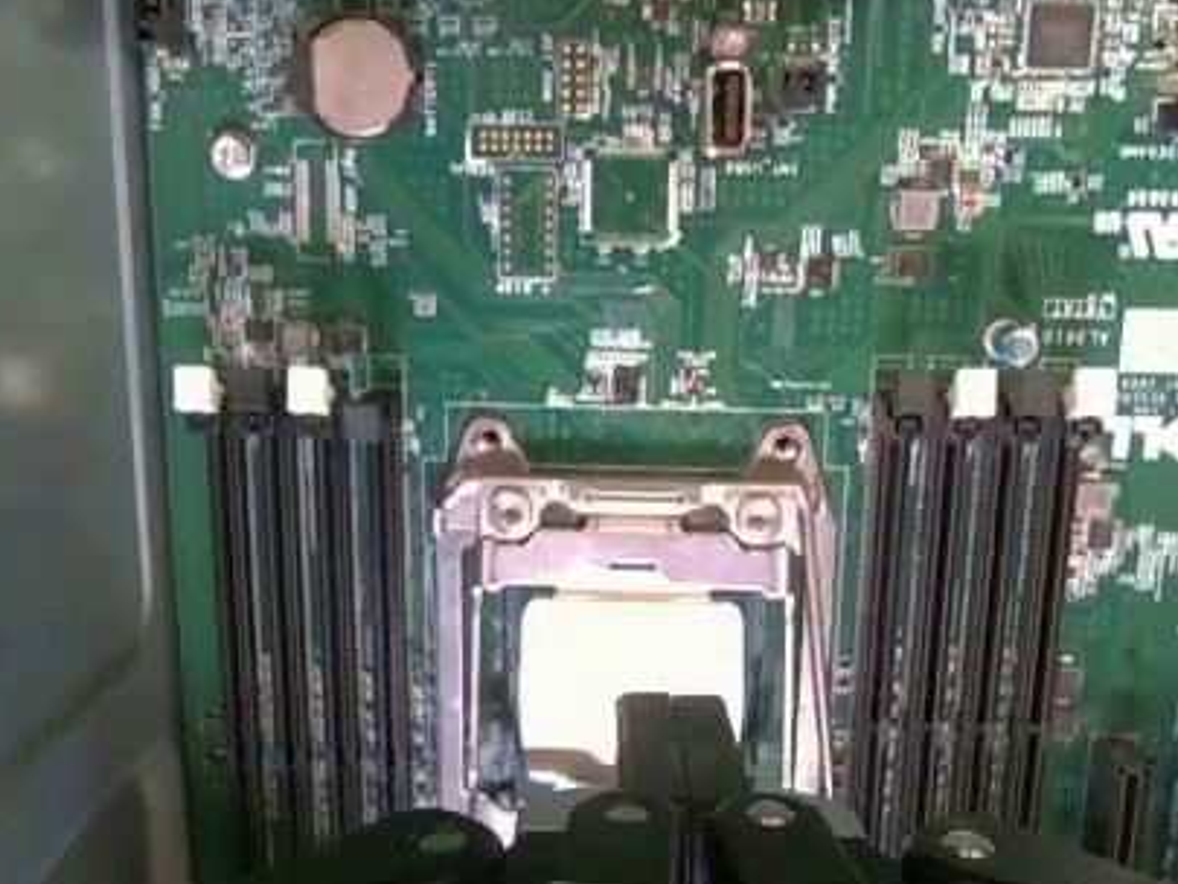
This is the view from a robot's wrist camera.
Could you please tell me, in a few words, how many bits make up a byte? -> Eight bits
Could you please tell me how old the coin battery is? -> I'm afraid I can't tell the battery's age from this photo.
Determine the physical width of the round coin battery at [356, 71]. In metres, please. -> 0.018
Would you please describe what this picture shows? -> It shows a black gripper over a green circuit board with a metal-framed processor socket in the middle, long dark slots on both sides and a round silver battery near the top left.
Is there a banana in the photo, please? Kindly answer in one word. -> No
